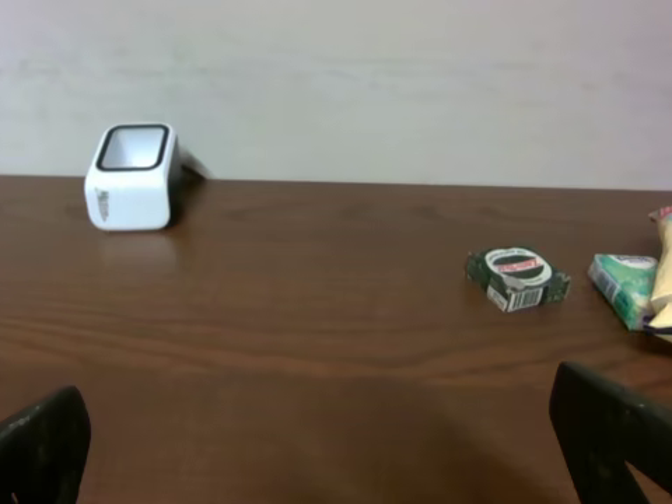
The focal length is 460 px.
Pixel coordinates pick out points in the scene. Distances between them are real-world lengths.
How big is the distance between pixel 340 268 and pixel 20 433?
37.5 centimetres

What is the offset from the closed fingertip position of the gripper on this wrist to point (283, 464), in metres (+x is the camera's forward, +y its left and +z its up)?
(0.169, 0.025, -0.089)

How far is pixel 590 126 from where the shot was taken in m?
0.570

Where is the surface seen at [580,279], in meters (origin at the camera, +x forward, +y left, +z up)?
(0.435, -0.226, -0.025)

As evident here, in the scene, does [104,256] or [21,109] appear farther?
[21,109]

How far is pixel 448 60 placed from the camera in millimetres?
525

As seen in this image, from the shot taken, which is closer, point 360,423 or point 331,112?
point 360,423

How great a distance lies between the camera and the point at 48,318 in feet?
1.181

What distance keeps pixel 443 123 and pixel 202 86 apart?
297 mm

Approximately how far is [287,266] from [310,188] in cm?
18.3

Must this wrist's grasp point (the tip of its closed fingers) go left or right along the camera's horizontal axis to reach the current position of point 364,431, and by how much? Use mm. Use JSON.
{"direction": "right", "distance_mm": 24}

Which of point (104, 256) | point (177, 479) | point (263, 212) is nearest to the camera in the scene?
point (177, 479)

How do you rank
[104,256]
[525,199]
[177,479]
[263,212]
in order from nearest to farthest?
[177,479] < [104,256] < [263,212] < [525,199]

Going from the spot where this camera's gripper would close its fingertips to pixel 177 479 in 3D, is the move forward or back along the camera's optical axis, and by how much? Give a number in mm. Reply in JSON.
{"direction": "forward", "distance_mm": 158}

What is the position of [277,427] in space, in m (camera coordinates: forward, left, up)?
(0.285, 0.037, -0.111)

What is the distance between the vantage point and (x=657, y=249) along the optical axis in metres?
0.489

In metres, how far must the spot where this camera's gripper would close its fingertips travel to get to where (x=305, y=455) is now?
0.196

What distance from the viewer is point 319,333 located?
1.180 feet

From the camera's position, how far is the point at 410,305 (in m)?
0.393

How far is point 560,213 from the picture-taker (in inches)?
21.72

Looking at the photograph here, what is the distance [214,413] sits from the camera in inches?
11.47

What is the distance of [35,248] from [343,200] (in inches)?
13.62

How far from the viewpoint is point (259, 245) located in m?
0.468

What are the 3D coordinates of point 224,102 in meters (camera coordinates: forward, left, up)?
(0.551, 0.138, 0.184)

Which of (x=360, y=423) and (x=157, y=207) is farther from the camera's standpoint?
(x=157, y=207)

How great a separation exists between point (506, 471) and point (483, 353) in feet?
0.315

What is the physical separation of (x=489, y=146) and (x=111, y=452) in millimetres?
521
